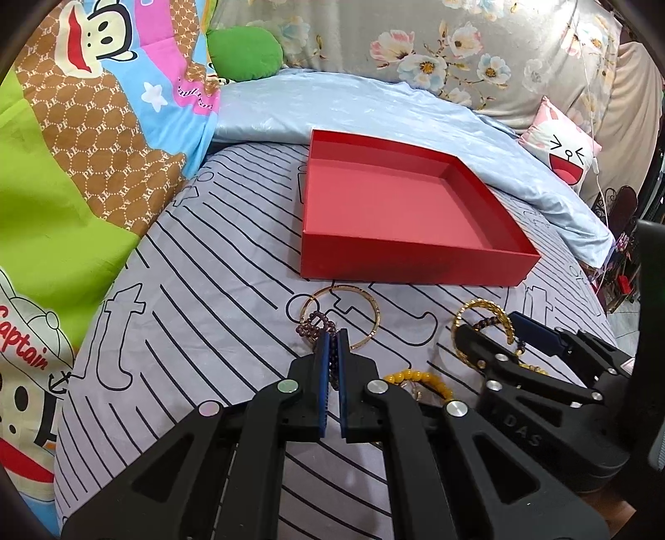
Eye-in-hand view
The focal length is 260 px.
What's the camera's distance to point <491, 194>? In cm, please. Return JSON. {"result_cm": 28.2}
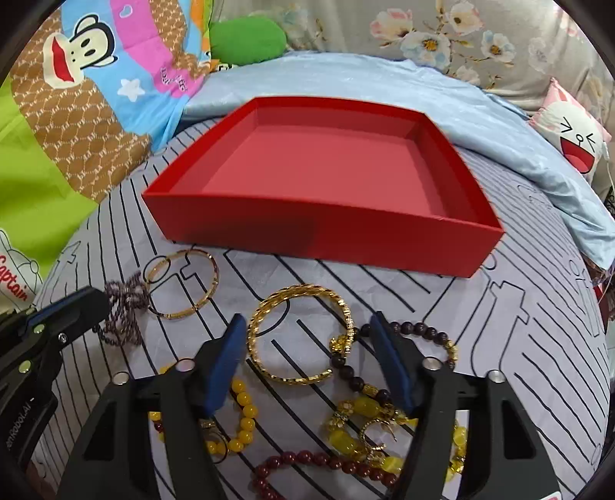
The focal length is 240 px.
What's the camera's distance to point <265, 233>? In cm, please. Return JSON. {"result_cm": 14.6}
